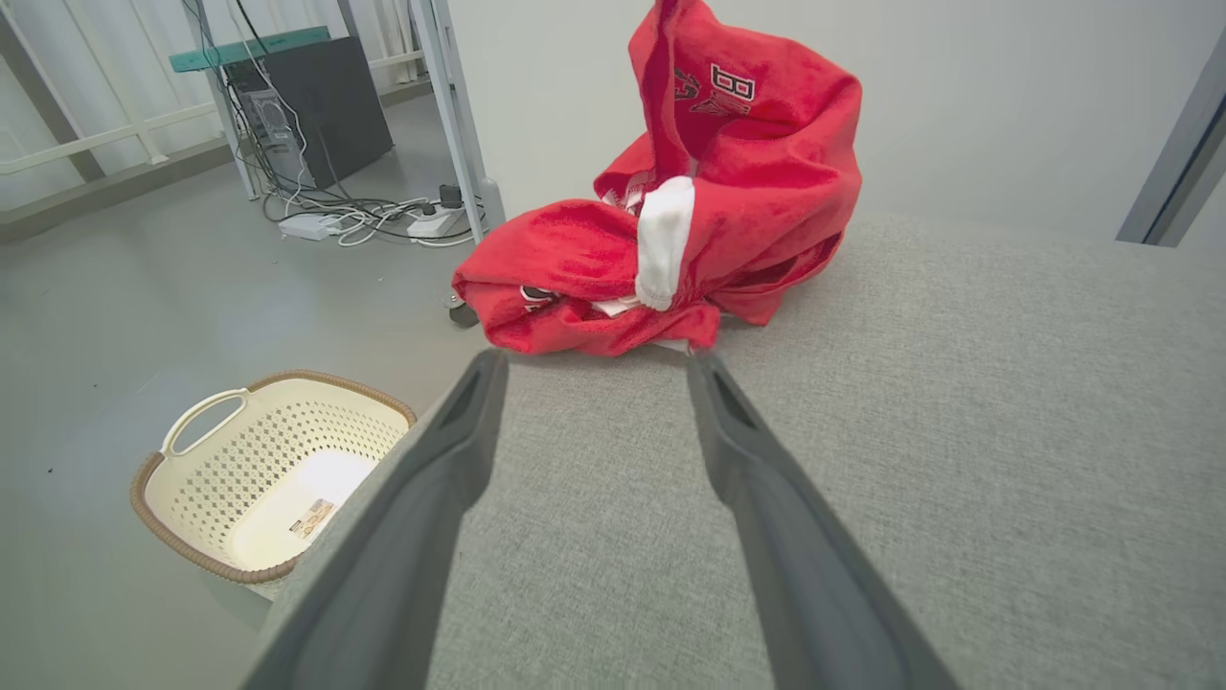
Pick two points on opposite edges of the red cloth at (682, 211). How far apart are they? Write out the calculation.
True size ≈ 20.4 cm
Edges: (580, 349), (805, 47)
Size in pixels = √((805 - 580)² + (349 - 47)²) = 377 px
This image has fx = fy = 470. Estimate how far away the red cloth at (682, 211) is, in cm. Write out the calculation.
Depth = focal length · true size / size in pixels = 470 · 20.4 / 377 = 25.4 cm
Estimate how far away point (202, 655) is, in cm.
54.0
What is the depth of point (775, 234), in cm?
21.1
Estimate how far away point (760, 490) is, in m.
0.069
